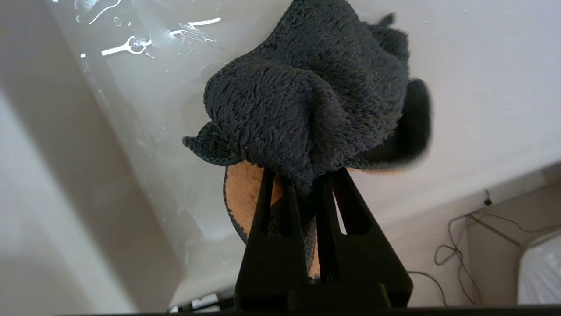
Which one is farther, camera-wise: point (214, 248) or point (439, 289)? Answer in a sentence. Point (439, 289) is further away.
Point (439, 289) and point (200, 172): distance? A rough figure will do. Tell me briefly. About 148 centimeters, straight-line.
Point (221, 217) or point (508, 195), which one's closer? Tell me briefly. Should be point (221, 217).
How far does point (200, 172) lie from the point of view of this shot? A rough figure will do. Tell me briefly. Approximately 18 centimeters.
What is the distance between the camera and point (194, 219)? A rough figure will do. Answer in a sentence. I'd say 19 centimeters.
